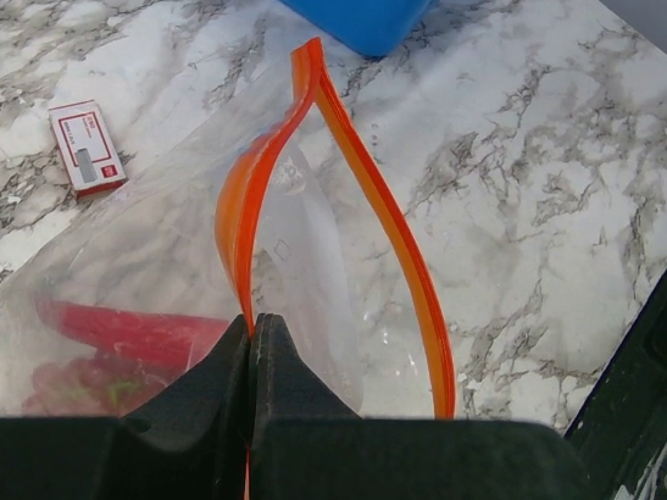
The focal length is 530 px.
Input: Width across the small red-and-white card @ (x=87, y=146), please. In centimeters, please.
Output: 3.8 cm
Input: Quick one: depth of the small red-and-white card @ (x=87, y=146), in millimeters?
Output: 380 mm
